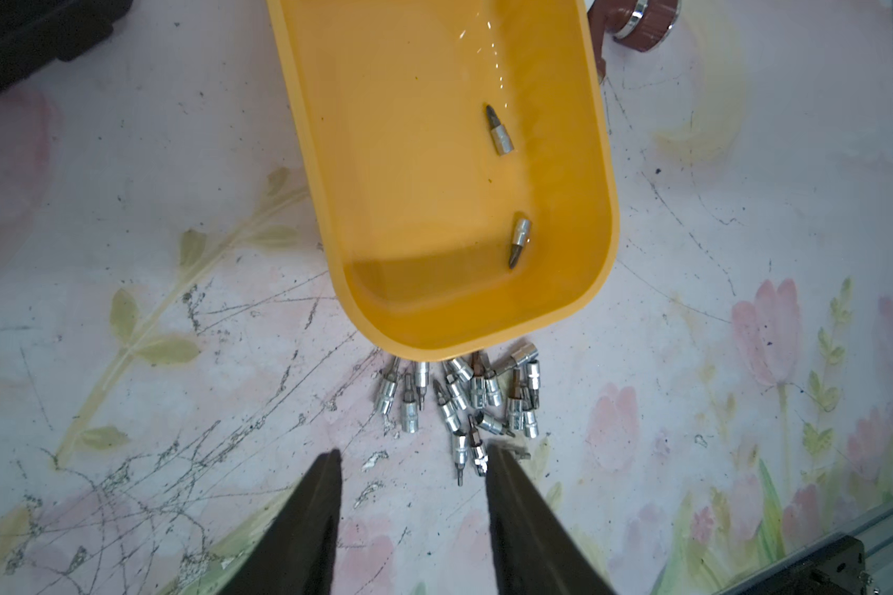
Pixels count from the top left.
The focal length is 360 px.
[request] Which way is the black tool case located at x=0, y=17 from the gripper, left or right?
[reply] I'm going with left.
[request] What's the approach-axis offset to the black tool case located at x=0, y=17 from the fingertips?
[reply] The black tool case located at x=0, y=17 is 0.101 m ahead.
